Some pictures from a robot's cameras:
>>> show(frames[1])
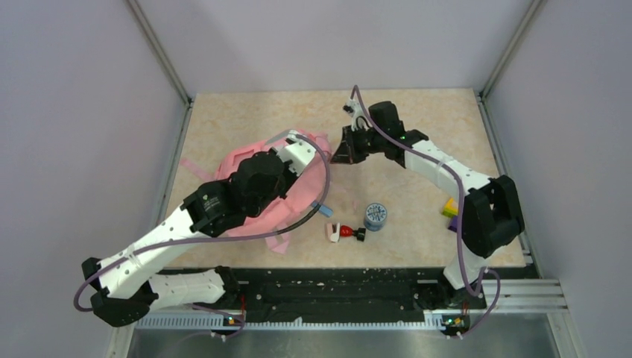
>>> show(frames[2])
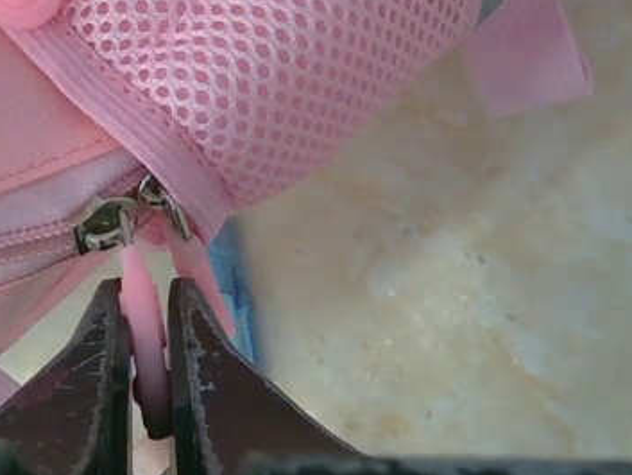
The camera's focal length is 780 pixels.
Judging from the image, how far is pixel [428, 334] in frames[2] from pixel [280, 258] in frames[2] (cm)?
approximately 6.5 centimeters
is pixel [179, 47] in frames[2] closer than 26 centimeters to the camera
yes
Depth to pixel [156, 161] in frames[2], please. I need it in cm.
approximately 12.8 centimeters
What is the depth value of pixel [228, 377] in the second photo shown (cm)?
approximately 9.5 centimeters
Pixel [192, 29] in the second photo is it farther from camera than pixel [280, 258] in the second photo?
no
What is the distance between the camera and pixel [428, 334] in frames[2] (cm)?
approximately 29.9 centimeters
